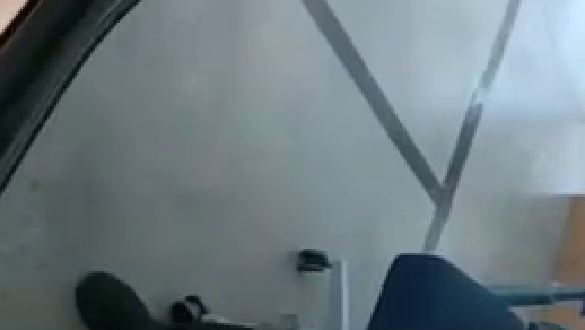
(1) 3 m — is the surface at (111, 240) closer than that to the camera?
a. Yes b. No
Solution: a
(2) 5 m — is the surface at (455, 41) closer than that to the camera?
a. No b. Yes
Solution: b
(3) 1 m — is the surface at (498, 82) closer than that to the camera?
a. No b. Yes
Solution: a
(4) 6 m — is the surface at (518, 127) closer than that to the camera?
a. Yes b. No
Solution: a
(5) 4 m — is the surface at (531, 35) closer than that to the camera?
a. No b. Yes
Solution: b
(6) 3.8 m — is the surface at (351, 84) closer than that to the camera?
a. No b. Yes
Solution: b
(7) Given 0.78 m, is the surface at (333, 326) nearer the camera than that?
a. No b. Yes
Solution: a
